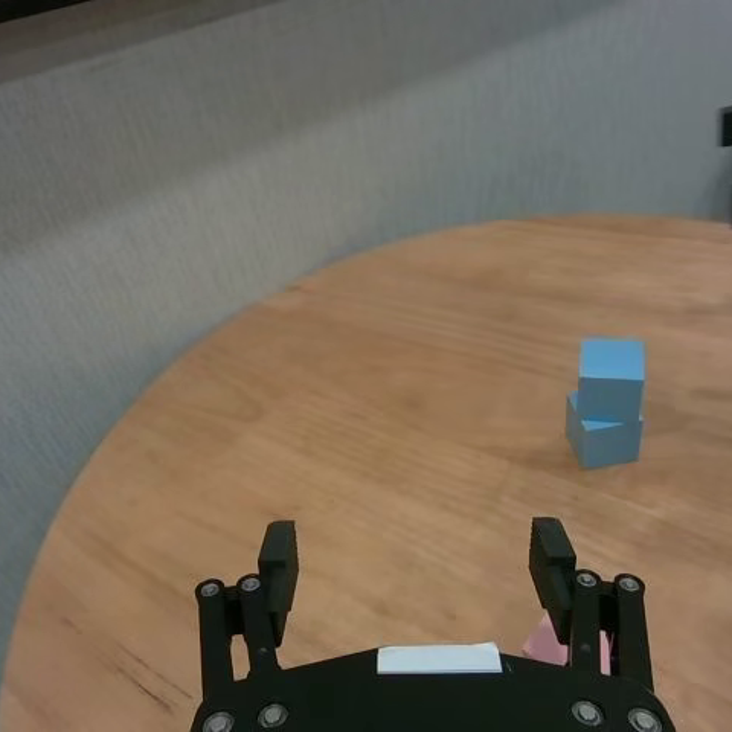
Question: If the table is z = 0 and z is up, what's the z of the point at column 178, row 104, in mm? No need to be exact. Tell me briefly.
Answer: Relative to the table, the height of the point at column 178, row 104 is 167 millimeters.

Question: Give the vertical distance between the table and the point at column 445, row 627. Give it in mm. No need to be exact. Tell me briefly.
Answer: Measured up from the table, the point at column 445, row 627 is at 0 millimeters.

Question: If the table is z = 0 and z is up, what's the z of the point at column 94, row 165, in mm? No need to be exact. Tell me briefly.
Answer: The point at column 94, row 165 is 150 millimeters above the table.

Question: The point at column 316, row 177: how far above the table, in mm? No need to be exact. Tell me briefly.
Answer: Measured up from the table, the point at column 316, row 177 is at 77 millimeters.

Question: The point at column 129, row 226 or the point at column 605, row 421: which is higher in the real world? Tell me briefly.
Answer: The one that's higher is the point at column 129, row 226.

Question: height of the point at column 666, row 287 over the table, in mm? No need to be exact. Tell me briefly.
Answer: The point at column 666, row 287 is 0 millimeters above the table.

